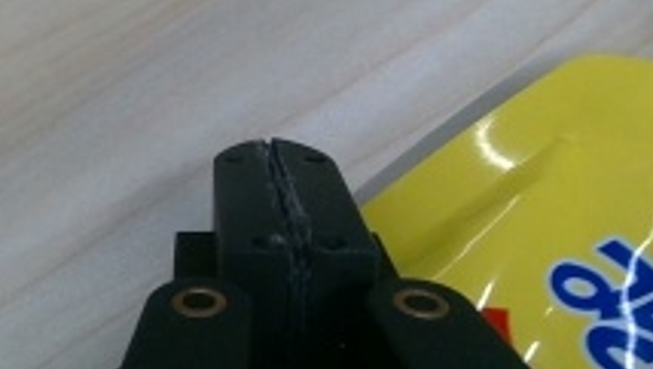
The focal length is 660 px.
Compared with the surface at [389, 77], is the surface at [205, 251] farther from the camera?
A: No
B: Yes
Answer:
A
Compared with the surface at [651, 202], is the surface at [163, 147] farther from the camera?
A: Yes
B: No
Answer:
A
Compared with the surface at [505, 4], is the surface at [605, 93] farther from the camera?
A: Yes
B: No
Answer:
B
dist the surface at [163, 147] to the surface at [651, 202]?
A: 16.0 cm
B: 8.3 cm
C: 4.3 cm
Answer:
B
